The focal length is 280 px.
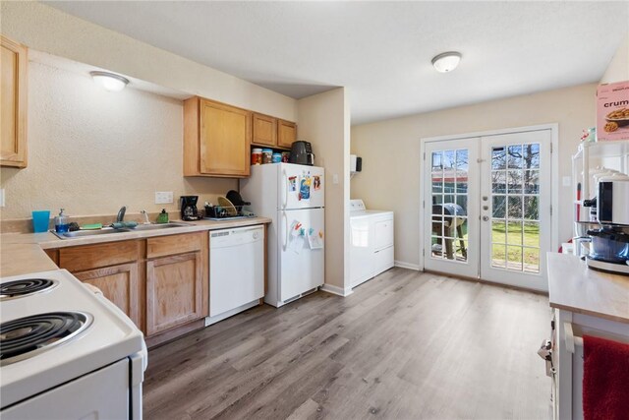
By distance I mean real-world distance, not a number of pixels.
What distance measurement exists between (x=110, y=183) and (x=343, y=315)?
236 centimetres

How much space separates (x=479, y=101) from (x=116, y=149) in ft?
13.4

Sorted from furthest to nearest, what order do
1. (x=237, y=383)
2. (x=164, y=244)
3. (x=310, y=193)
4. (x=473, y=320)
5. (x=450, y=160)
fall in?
1. (x=450, y=160)
2. (x=310, y=193)
3. (x=473, y=320)
4. (x=164, y=244)
5. (x=237, y=383)

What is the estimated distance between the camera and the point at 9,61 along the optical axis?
5.36 feet

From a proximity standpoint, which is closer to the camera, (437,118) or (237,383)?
(237,383)

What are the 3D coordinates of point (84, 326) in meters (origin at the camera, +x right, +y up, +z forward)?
(-0.54, -0.27, 0.66)

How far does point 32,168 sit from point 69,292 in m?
1.73

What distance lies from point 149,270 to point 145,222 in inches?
24.9

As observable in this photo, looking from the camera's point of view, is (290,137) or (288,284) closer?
(288,284)

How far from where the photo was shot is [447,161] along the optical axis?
393 centimetres

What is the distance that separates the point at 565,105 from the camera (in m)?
3.14

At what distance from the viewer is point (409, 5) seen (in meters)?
1.80

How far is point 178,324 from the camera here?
2.23 m

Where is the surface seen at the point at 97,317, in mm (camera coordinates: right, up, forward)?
(-553, -273, 717)

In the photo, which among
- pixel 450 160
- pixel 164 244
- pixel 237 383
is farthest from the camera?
pixel 450 160

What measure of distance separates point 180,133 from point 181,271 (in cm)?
140

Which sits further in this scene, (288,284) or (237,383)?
(288,284)

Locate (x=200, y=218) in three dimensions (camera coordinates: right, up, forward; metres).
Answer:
(-1.15, -0.09, 2.85)

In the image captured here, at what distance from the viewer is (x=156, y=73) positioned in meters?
2.37

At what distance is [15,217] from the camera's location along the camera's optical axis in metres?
1.93

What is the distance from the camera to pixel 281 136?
3.40 metres

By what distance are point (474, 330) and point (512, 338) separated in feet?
0.88

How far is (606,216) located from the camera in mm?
1271
